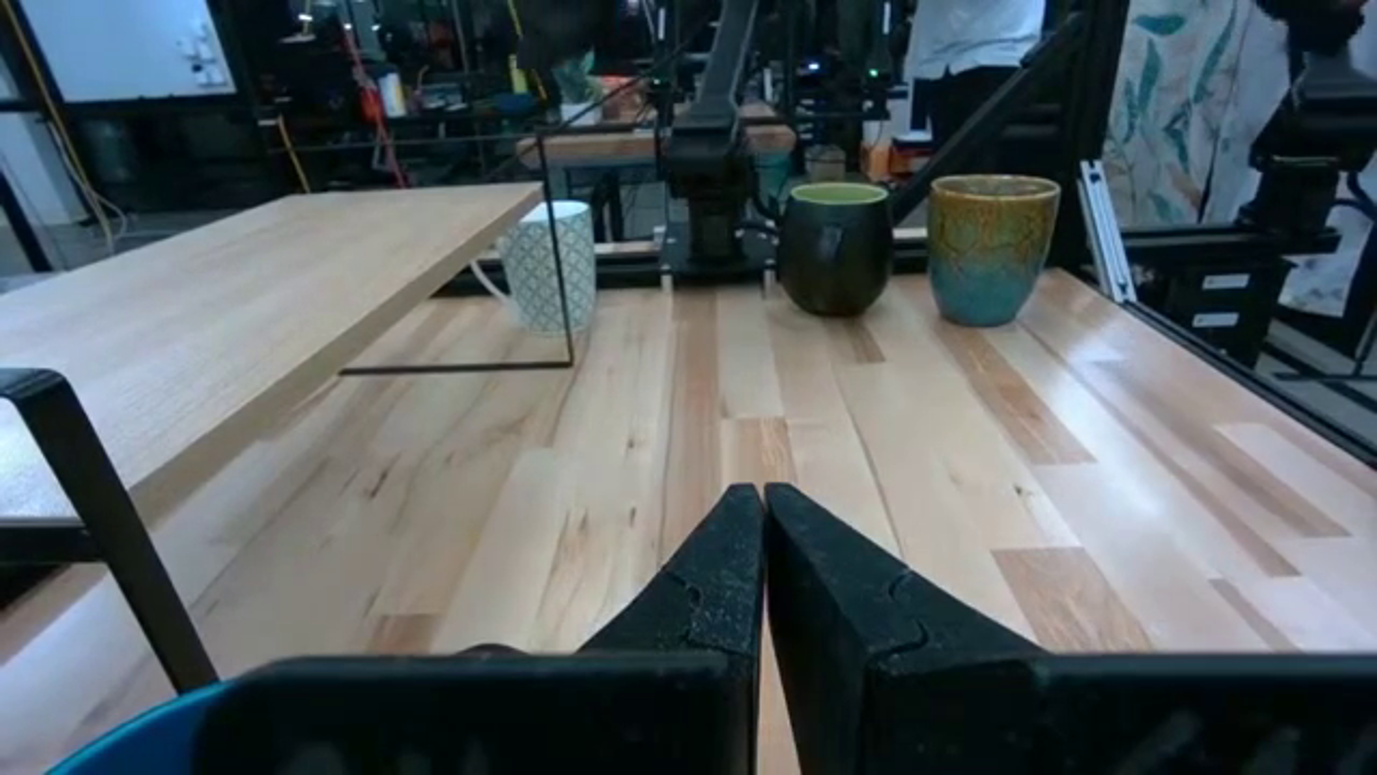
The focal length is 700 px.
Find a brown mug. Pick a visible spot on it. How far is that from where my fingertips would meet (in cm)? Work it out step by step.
Where the fingertips would meet: at (759, 515), depth ~ 11.0 cm
Brown mug: at (992, 248), depth ~ 57.5 cm
Forward = object depth - fingertip depth = 57.5 - 11.0 = 46.5 cm
Right of the fingertips ~ 23.7 cm
Down from the fingertips ~ -13.9 cm
Straight-line distance = sqrt(forward**2 + right**2 + down**2) = sqrt(46.5**2 + 23.7**2 + (-13.9)**2) = 54.0 cm
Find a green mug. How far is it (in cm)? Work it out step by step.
Location: (835, 248)
Edges: (777, 248), (891, 248)
Apparent size = 891 - 777 = 114 px
Physical size ~ 10.4 cm
Depth = focal length * physical size / apparent size = 700 * 10.4 / 114 = 63.9 cm
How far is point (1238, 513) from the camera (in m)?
0.37
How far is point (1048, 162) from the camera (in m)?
0.73
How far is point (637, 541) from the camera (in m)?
0.38
